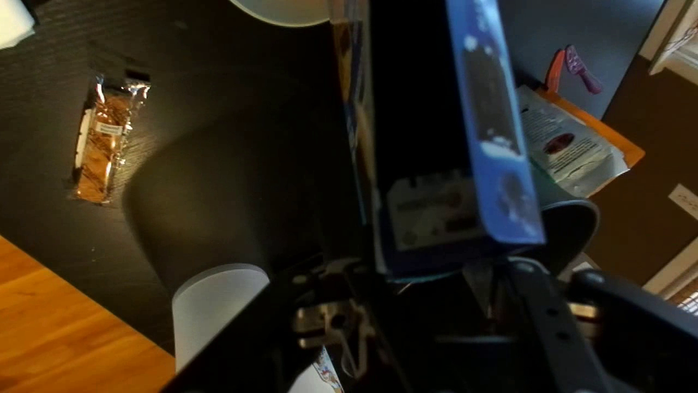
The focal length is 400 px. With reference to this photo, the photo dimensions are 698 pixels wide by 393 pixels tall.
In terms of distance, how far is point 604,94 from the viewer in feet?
2.364

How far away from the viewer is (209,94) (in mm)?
395

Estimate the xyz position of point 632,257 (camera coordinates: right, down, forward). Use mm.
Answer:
(913, 194, 1307)

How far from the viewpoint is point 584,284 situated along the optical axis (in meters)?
0.118

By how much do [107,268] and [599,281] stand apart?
21.12 inches

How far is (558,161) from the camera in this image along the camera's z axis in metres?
0.492

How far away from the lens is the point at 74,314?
1.360m

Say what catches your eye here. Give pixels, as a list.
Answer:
- box [509,185]

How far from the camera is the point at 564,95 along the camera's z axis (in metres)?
0.660

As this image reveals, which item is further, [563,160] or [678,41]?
[678,41]

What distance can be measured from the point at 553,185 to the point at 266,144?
0.301m

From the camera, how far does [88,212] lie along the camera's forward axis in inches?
16.96

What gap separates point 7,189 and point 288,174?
0.277 metres

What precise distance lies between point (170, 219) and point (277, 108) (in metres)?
0.188

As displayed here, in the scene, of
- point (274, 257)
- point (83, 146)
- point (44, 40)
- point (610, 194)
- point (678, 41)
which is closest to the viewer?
point (44, 40)

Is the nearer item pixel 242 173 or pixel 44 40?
pixel 44 40

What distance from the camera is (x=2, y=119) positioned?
1.112 ft

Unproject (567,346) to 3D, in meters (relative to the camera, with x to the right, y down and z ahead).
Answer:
(0.046, 0.032, 0.085)
